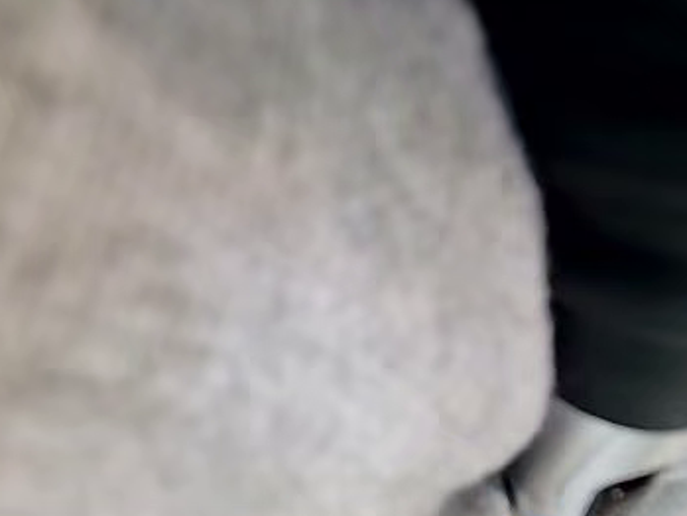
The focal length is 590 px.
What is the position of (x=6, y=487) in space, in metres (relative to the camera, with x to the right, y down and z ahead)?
(-0.029, 0.020, 0.053)

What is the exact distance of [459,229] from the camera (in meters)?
0.064

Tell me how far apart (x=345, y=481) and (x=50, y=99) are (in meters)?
0.045

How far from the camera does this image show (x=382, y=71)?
0.199 ft

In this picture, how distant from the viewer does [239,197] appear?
0.058 meters

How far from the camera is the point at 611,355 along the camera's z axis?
0.218ft

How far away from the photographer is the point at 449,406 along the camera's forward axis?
0.223 ft

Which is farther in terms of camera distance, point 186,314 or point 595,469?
point 595,469

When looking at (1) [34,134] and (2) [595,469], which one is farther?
(2) [595,469]

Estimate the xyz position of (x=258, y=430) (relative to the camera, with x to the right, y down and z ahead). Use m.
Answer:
(-0.008, 0.017, 0.059)

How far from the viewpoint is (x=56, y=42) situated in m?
0.052

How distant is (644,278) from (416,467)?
0.108 ft

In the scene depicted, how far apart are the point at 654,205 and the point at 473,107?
0.021 meters

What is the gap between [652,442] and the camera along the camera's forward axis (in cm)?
7.2

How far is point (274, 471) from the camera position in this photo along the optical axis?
61 millimetres

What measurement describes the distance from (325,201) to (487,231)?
0.018 m

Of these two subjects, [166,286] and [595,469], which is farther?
[595,469]

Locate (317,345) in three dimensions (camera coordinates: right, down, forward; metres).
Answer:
(-0.002, 0.009, 0.061)

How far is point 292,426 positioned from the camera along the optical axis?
0.198 ft

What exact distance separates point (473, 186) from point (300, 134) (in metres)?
0.019
